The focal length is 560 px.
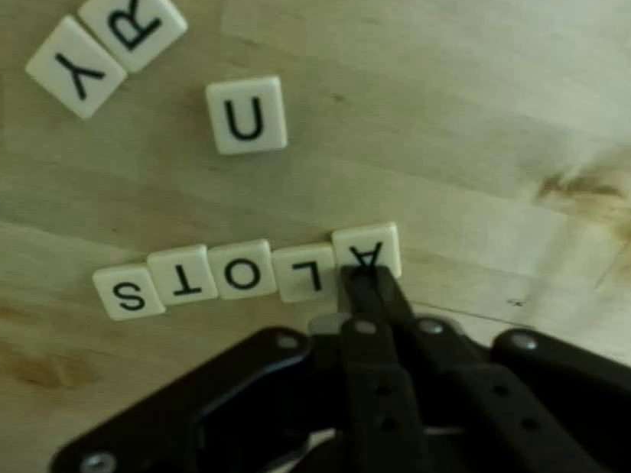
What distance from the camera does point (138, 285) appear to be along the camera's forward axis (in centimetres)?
17.6

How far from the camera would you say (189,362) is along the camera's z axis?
0.195 meters

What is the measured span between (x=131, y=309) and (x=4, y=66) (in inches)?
3.24

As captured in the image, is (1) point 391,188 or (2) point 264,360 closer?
(2) point 264,360

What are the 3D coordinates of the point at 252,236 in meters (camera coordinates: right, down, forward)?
(-0.019, 0.000, 0.169)

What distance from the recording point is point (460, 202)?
166 mm

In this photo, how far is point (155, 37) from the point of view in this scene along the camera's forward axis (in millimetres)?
132

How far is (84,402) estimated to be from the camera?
0.668ft

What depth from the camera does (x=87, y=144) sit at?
150mm

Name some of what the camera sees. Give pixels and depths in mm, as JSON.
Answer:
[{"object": "tile", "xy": [368, 244], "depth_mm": 172}]

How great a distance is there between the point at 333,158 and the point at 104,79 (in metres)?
0.063

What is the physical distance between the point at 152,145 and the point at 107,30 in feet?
0.104

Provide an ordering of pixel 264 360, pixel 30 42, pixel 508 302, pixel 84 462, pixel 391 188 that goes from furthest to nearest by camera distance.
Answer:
1. pixel 508 302
2. pixel 391 188
3. pixel 30 42
4. pixel 264 360
5. pixel 84 462

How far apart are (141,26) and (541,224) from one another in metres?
0.123

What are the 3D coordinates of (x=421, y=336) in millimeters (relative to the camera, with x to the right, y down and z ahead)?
(23, 22, 126)

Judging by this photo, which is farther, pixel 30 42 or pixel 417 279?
pixel 417 279

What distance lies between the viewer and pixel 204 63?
0.140m

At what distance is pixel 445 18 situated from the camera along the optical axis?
0.455 feet
